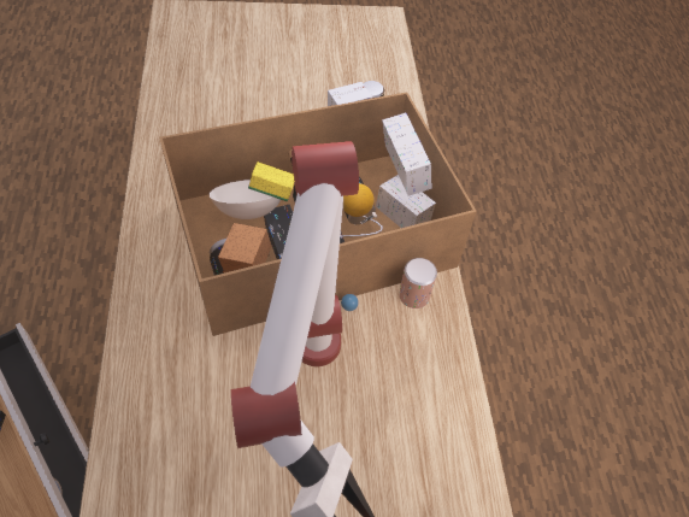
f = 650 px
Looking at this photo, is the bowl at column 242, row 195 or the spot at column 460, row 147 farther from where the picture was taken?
It would be the spot at column 460, row 147.
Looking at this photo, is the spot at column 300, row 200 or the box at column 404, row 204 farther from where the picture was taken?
It would be the box at column 404, row 204.
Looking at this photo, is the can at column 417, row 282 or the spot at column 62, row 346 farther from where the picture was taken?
It would be the spot at column 62, row 346.
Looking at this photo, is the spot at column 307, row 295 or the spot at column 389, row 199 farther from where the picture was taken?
It would be the spot at column 389, row 199.
